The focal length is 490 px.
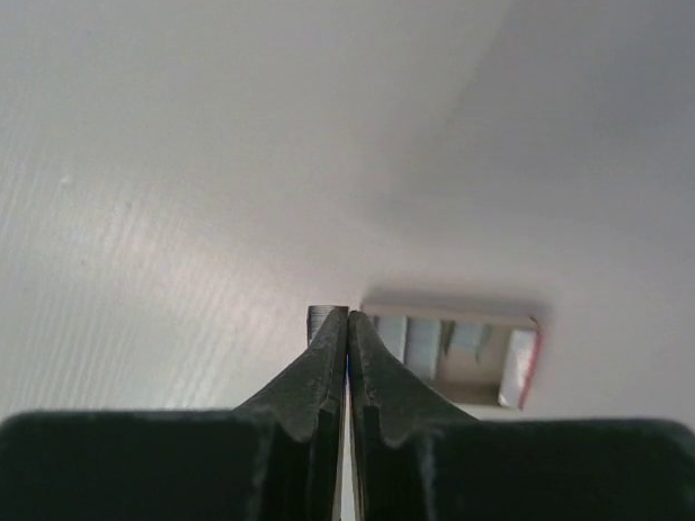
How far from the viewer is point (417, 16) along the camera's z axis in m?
0.15

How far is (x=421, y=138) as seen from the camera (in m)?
0.16

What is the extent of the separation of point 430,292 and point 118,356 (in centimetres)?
14.1

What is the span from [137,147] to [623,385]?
0.21 metres

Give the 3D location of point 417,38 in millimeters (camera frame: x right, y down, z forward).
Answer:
(22, -70, 151)

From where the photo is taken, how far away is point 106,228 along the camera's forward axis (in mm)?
192

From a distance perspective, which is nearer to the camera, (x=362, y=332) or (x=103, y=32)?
(x=362, y=332)

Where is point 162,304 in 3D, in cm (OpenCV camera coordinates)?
(-7.7, 1.8, 20.3)

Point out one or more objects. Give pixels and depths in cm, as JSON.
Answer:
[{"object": "open staple box", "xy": [451, 314], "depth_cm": 18.5}]

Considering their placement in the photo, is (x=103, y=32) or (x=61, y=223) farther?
(x=61, y=223)

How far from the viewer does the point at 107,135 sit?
0.18m

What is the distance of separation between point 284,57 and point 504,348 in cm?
13.1

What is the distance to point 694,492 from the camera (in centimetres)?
3.0

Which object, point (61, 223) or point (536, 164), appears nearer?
point (536, 164)

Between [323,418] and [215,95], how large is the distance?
130mm

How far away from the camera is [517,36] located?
0.485ft

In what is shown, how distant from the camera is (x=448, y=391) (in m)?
0.20

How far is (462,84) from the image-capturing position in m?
0.15
